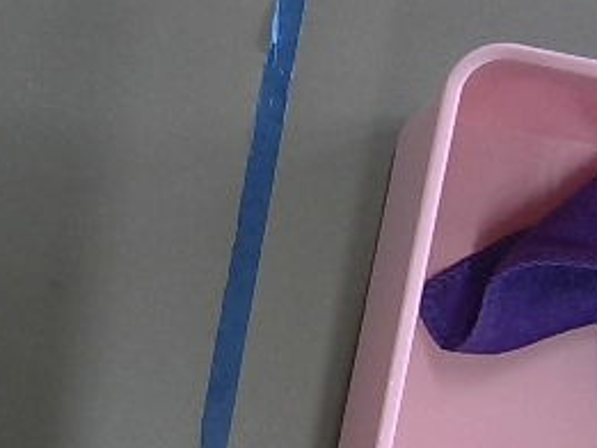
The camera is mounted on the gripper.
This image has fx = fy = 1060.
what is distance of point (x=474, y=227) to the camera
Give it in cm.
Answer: 36.3 cm
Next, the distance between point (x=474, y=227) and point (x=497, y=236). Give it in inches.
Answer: 0.3 in
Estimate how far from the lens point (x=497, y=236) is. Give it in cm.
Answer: 36.3 cm
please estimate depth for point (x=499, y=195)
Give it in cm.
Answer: 36.2 cm
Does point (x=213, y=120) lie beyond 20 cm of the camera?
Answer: yes
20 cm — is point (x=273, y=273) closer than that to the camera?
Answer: no
